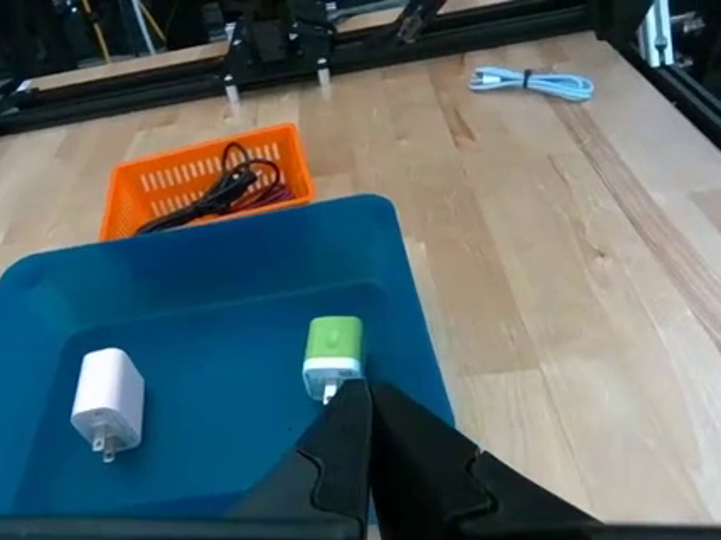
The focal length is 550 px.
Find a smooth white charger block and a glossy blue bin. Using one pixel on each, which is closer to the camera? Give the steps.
Smooth white charger block: pixel (108, 404), depth ≈ 29.1 cm
Glossy blue bin: pixel (9, 320), depth ≈ 34.0 cm
Comparison: 29.1 < 34.0
Answer: smooth white charger block
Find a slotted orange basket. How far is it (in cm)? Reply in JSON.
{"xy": [130, 189], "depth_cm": 45.7}
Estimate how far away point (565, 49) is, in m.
0.575
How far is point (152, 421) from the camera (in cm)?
33.1
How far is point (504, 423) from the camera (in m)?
0.289
